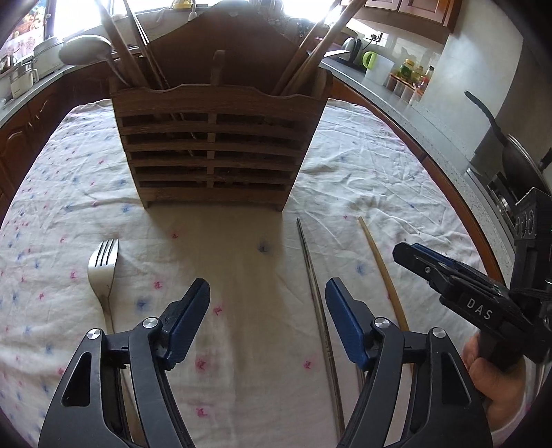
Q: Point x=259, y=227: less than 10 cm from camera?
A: No
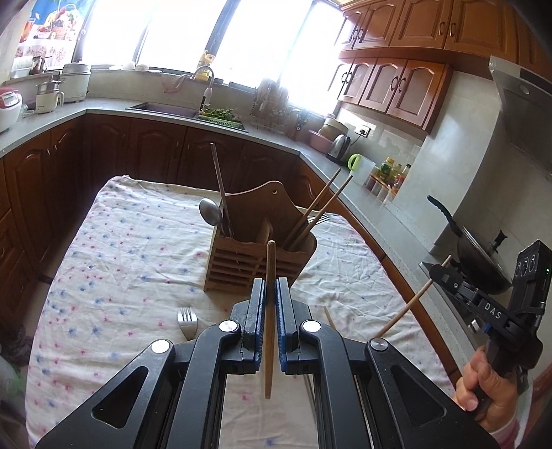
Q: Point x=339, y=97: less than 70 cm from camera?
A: No
